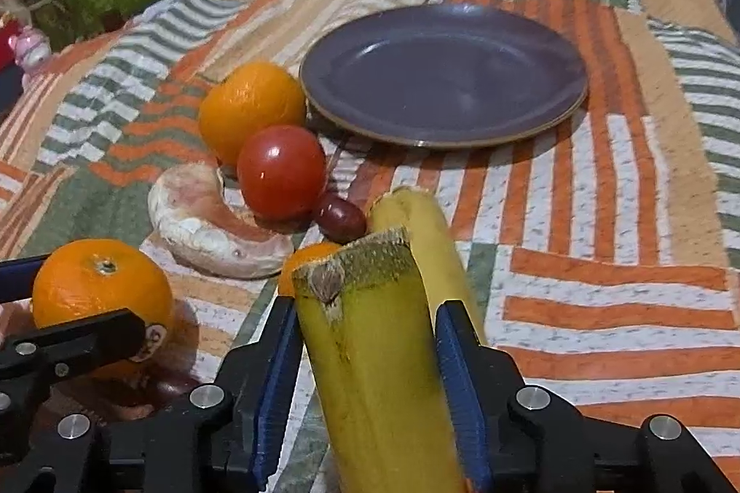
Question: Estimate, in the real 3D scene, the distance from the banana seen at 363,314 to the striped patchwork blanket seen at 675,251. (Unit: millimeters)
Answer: 174 mm

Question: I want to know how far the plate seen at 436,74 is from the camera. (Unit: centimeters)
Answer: About 30 cm.

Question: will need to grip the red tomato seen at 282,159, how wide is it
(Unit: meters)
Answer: It measures about 0.05 m.

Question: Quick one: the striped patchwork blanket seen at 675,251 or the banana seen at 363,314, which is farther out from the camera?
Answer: the striped patchwork blanket

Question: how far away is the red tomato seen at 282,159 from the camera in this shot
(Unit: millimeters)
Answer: It's 215 mm away.

